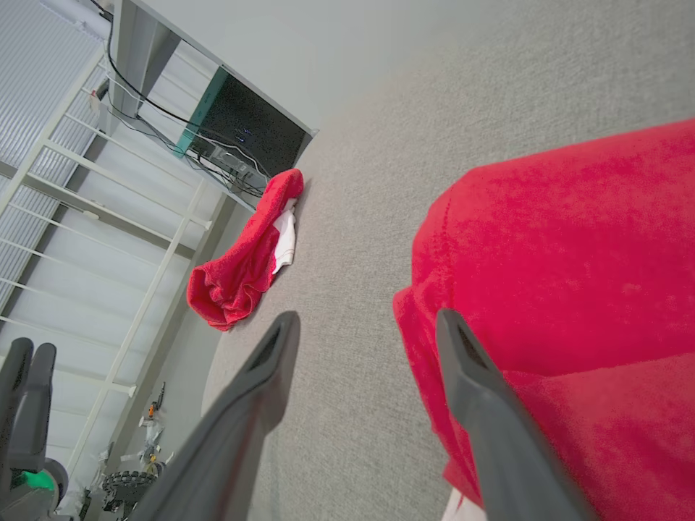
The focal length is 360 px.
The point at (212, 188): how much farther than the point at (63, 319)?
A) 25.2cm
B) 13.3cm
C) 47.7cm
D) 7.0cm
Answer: C
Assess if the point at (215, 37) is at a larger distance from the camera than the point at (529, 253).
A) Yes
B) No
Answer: A
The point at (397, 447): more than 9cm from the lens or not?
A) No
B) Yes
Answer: B
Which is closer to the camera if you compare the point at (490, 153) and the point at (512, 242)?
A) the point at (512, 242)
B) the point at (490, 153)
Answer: A
